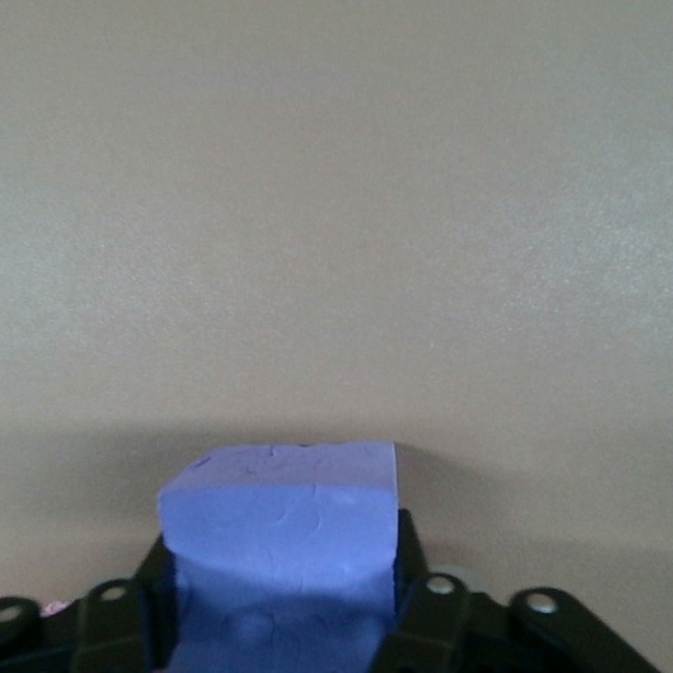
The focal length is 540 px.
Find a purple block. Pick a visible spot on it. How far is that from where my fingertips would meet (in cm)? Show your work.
Where the fingertips would meet: at (291, 536), depth ≈ 16.4 cm
Purple block: at (282, 533), depth ≈ 11.8 cm
Ahead = object depth − fingertip depth = 11.8 − 16.4 = -4.6 cm
Right of the fingertips ≈ 0.1 cm
Down from the fingertips ≈ -1.7 cm
Distance = √(ahead² + right² + down²) = √((-4.6)² + 0.1² + (-1.7)²) = 4.9 cm
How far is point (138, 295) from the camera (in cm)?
19.6
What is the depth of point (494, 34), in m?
0.177
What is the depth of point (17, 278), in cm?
20.6
